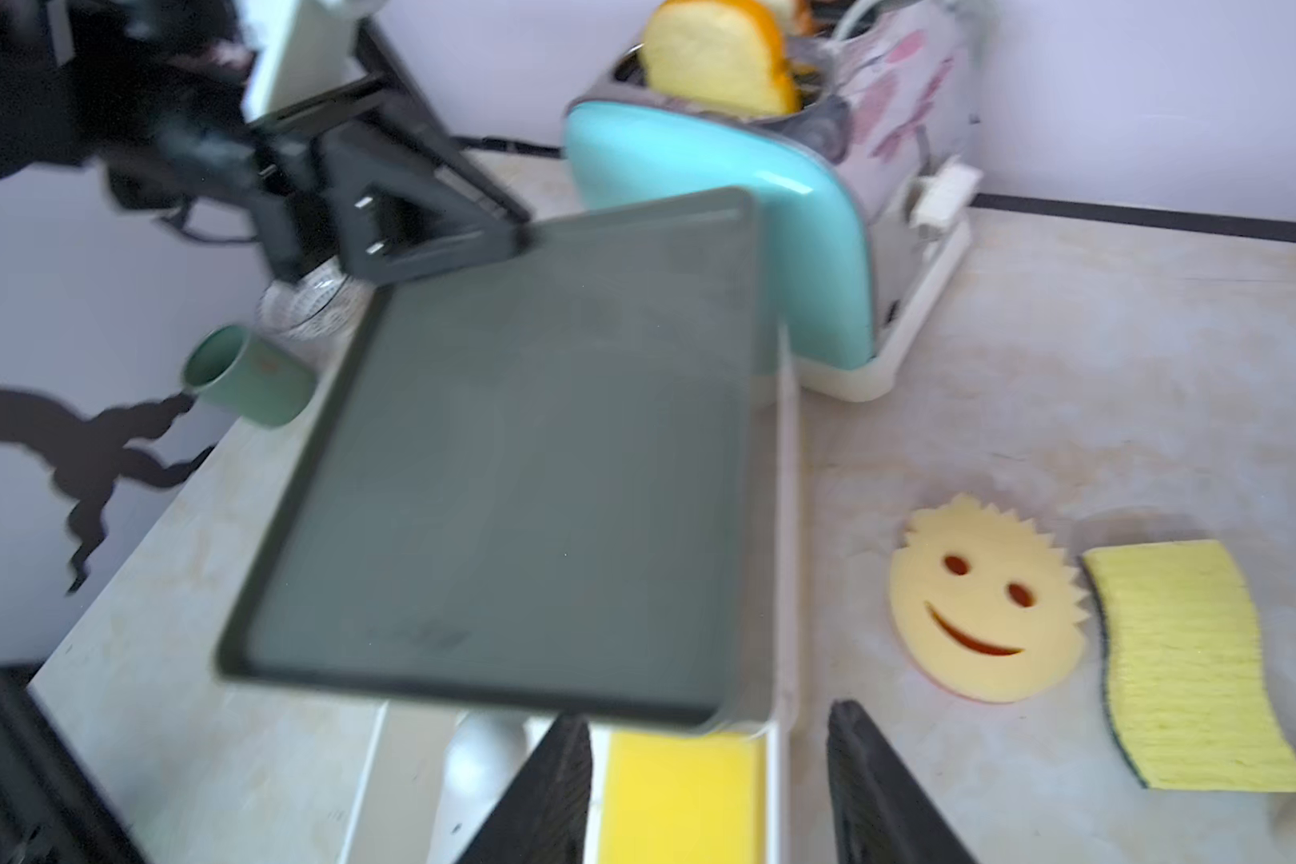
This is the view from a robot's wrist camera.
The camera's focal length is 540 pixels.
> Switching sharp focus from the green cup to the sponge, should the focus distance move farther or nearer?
nearer
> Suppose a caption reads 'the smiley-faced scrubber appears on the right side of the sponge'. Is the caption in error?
no
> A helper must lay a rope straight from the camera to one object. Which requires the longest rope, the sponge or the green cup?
the green cup
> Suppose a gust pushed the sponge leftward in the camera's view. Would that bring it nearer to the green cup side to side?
yes
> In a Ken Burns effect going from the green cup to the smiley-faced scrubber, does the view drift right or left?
right
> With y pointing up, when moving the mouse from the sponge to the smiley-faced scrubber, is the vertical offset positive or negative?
positive
